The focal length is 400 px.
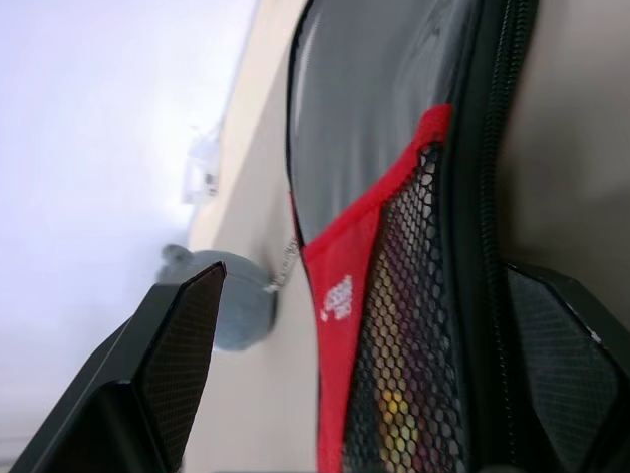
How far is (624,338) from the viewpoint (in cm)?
6.4

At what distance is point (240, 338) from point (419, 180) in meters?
0.26

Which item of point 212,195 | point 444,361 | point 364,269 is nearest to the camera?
point 444,361

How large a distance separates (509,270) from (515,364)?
0.065ft

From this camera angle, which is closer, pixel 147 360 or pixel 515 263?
pixel 147 360

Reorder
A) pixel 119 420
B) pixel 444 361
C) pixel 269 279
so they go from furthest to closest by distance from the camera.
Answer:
pixel 269 279 → pixel 444 361 → pixel 119 420

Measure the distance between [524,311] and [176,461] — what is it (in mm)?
74

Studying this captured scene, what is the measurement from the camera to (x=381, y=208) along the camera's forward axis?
0.12 m

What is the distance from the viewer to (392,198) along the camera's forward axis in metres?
0.11

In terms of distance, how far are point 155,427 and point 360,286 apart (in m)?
0.08

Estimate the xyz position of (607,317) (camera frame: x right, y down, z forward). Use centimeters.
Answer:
(5.1, 1.4, 6.8)

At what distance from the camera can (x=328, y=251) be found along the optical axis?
169mm

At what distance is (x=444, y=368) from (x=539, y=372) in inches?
0.70

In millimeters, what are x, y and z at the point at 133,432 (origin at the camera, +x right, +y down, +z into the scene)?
(-29, 31, 61)

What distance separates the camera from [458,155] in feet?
0.31

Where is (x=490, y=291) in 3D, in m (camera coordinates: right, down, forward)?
(0.039, 0.012, 0.087)

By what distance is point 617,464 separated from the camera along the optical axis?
6.2 cm

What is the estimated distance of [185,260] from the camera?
0.28 metres

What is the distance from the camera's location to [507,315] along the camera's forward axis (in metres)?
0.09

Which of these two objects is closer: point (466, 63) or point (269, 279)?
point (466, 63)

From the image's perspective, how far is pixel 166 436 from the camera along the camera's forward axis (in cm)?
6.6

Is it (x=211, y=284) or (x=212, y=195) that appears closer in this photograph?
(x=211, y=284)
